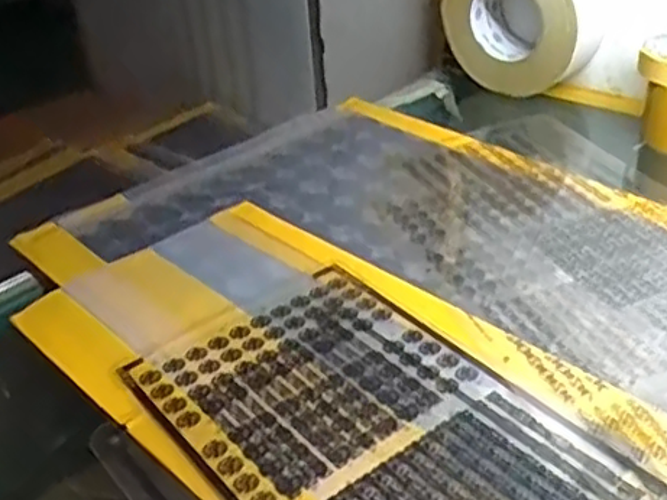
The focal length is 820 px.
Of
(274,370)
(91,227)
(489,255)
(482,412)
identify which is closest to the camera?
(482,412)

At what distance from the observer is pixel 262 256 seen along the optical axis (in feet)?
1.795

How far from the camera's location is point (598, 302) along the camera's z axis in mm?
487

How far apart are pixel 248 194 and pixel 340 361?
22.3 centimetres

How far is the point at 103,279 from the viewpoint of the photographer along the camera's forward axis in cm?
54.5

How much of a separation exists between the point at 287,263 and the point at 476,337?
143 mm

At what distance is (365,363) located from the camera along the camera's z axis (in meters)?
0.455

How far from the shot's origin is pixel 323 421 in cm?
41.7

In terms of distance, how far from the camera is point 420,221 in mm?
584

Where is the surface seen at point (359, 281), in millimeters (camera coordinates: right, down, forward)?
(17, 20, 520)

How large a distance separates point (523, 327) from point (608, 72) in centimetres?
38.6

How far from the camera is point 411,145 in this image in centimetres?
68.4

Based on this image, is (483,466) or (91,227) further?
(91,227)

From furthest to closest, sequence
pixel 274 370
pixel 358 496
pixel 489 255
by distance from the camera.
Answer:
pixel 489 255 → pixel 274 370 → pixel 358 496

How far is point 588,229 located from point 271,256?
0.219 meters

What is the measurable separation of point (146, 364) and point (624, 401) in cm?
25.8

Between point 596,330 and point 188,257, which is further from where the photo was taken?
point 188,257

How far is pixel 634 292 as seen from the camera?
0.492m

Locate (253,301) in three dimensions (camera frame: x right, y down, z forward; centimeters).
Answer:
(-4.9, 3.2, 51.1)

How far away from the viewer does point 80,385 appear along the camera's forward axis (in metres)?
0.460

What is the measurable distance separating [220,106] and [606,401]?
1.015 m

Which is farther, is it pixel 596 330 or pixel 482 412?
pixel 596 330

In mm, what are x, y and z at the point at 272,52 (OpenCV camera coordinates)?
(-94, -306, 1259)
